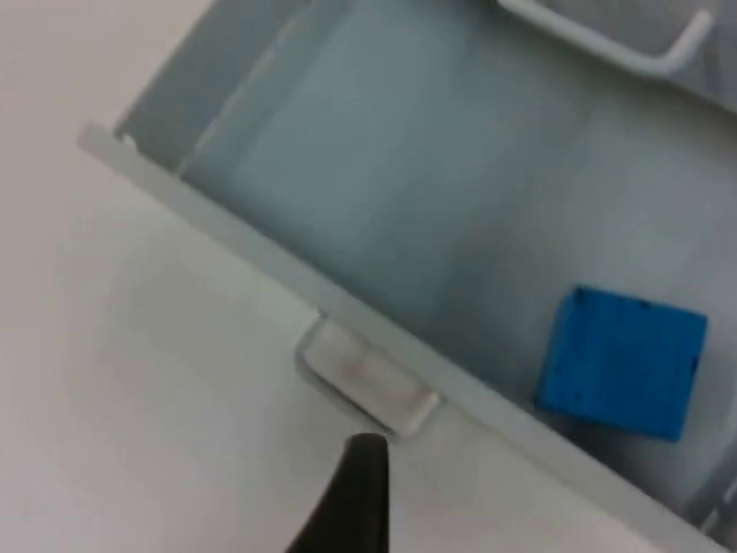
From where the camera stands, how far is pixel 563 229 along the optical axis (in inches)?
13.49

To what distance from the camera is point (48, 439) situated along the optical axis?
0.33 meters

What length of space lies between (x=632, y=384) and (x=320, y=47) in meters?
0.22

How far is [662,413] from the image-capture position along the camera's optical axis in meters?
0.28

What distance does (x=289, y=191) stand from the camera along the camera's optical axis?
35.9 cm

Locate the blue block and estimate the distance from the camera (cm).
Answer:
[621,364], 28.3 cm

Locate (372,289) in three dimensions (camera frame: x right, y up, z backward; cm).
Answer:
(0.3, 0.3, -34.1)

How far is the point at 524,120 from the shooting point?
13.44 inches

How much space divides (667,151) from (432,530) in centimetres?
20.1

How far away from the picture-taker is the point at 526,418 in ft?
0.80

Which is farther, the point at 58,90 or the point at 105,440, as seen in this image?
the point at 58,90

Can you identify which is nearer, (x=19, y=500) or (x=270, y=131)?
(x=19, y=500)

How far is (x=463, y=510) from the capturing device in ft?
1.02

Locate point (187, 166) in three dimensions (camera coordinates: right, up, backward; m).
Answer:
(-0.090, 0.065, -0.351)

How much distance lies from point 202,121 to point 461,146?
0.13 m

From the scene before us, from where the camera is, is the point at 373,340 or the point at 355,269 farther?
the point at 355,269

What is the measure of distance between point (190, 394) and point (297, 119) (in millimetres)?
149

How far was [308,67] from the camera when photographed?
0.36 metres
